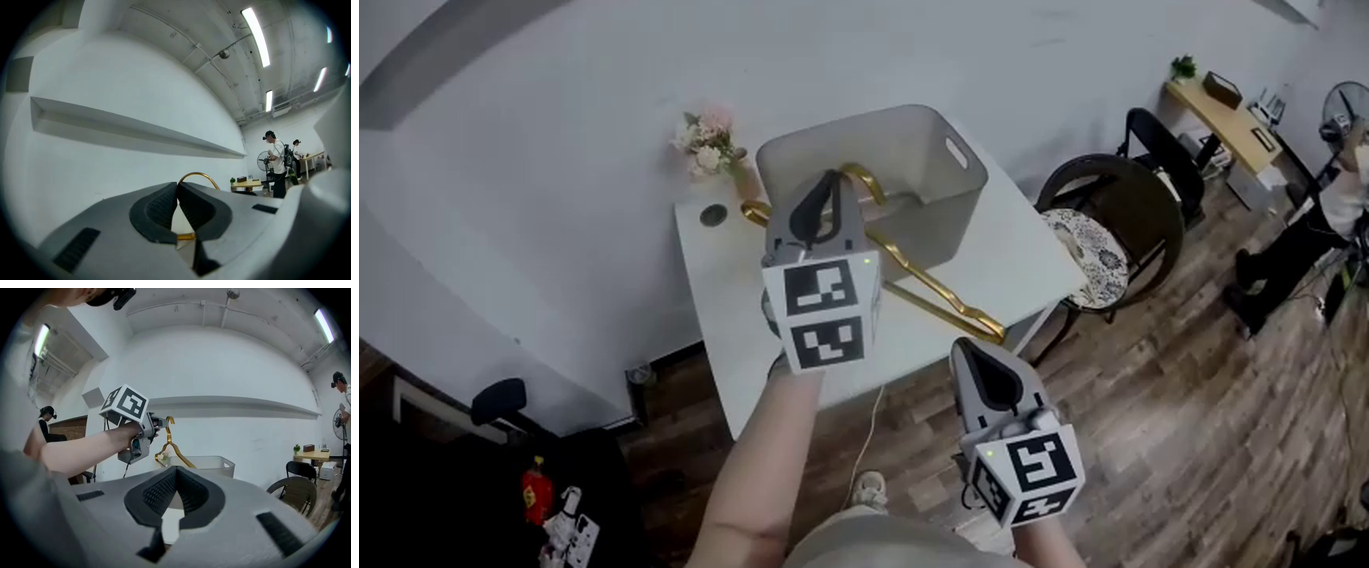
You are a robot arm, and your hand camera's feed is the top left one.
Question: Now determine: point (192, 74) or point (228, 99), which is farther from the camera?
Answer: Point (228, 99).

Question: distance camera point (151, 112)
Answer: About 53.1cm.

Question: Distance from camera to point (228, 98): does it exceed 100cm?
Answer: Yes.

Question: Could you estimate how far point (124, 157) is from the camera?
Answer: About 48.2cm.

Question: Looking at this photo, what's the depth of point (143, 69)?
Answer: About 59.8cm.

